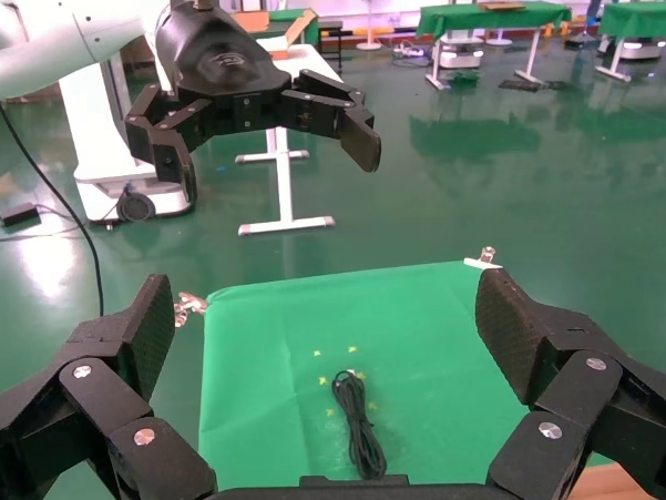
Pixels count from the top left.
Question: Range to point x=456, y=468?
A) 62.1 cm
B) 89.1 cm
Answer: A

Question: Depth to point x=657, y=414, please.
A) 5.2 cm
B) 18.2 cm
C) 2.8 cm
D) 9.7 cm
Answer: D

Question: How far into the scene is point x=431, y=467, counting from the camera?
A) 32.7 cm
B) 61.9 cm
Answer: B

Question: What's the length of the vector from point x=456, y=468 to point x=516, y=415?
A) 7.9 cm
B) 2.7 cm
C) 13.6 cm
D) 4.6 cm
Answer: C

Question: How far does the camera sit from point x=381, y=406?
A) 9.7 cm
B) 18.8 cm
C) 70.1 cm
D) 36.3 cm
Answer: C

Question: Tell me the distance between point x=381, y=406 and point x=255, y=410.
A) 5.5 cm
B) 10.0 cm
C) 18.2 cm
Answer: C

